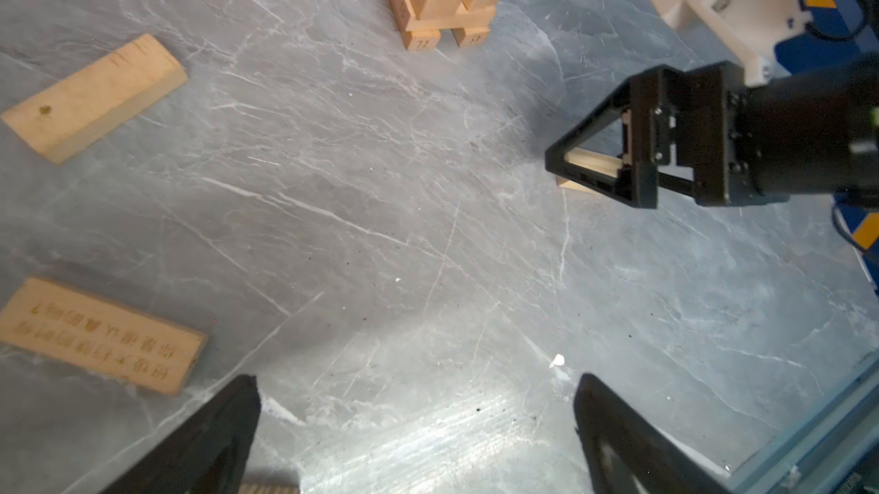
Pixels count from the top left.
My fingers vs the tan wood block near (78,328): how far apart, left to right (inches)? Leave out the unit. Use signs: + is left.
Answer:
5.8
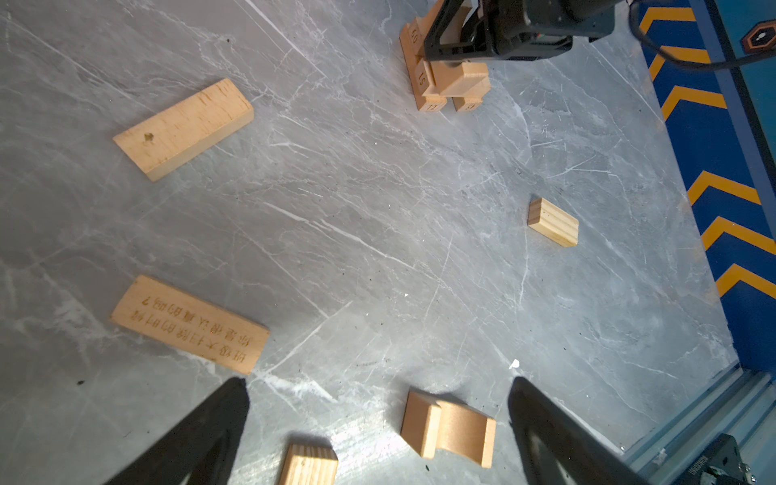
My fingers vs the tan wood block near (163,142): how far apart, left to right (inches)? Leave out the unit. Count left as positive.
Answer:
4.9
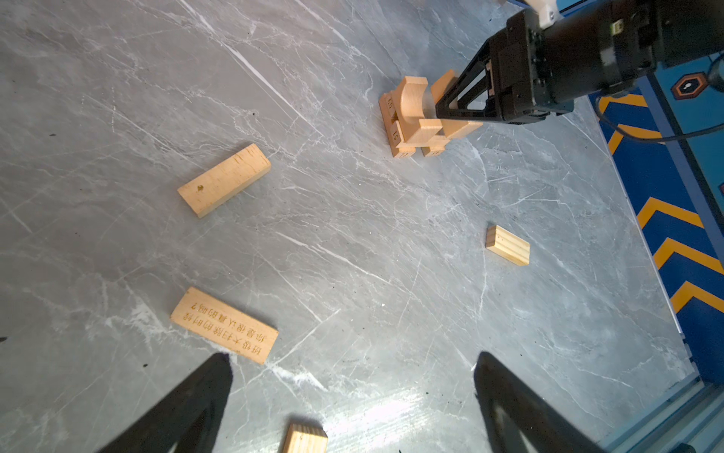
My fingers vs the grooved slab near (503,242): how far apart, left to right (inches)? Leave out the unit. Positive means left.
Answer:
-7.7
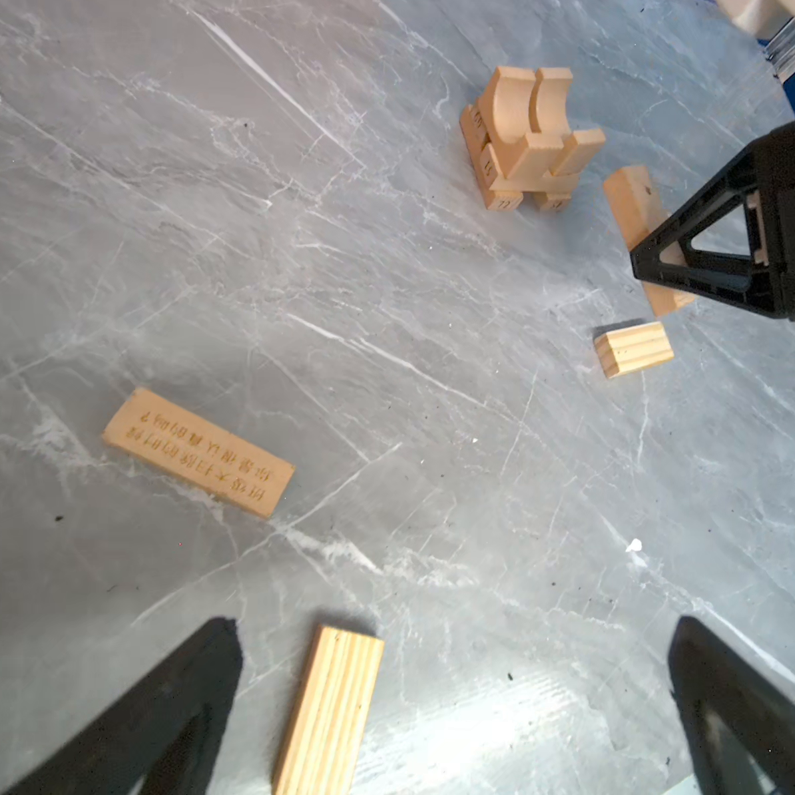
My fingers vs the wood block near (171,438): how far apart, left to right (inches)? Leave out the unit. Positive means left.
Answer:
4.8
